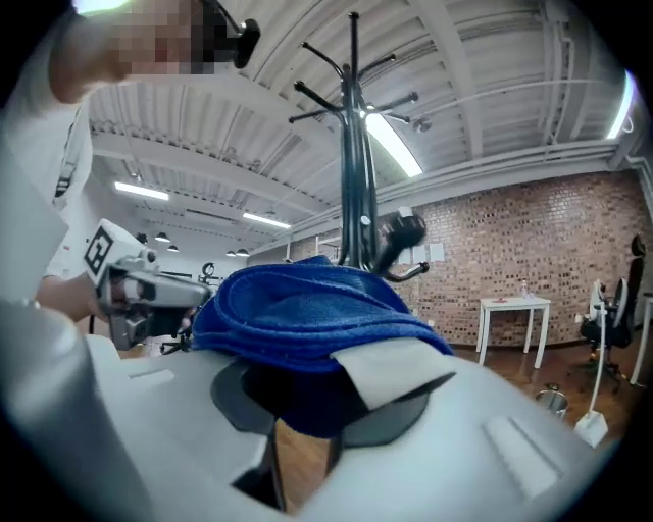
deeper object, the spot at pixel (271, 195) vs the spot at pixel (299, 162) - The spot at pixel (271, 195).
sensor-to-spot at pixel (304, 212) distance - 3.8 meters.
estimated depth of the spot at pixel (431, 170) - 2.0 meters.
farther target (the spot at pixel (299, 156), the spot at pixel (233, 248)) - The spot at pixel (233, 248).
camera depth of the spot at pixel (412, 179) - 1.9 meters.
